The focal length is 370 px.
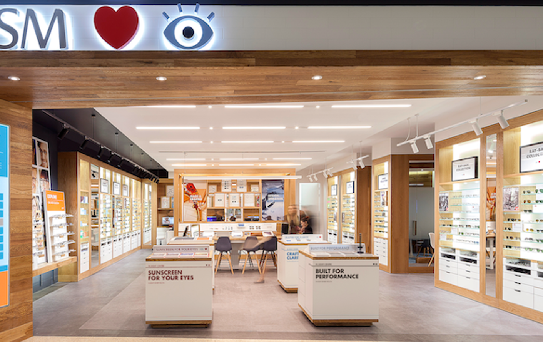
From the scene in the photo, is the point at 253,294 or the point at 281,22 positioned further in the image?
the point at 253,294

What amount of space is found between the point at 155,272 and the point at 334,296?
236 centimetres

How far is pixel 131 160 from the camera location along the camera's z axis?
11.1 meters

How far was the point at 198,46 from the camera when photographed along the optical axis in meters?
3.40

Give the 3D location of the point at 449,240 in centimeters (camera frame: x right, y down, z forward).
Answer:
(335, 132, 731)

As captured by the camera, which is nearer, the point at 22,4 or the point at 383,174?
the point at 22,4

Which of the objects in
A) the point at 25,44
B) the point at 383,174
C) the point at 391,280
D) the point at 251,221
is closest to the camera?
the point at 25,44

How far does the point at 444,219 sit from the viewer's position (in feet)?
24.7

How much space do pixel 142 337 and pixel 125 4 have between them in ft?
11.8

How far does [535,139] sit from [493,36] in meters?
2.73

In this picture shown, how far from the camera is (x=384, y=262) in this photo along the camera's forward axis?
9492 millimetres

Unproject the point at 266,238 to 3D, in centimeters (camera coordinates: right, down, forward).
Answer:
(-15, 166, 903)

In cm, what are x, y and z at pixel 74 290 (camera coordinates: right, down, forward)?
(-373, 227, 670)

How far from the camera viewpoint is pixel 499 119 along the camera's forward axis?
5.31 metres

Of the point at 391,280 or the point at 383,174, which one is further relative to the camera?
the point at 383,174

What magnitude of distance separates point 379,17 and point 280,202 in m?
8.95

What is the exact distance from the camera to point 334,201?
14.2 m

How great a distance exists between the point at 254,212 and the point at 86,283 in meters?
5.90

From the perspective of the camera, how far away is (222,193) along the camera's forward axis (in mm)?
12142

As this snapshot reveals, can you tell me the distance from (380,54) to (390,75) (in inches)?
11.8

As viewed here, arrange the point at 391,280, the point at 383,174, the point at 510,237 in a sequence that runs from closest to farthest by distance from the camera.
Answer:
the point at 510,237 < the point at 391,280 < the point at 383,174

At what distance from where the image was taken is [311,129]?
7722 millimetres

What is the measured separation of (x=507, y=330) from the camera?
4897 millimetres
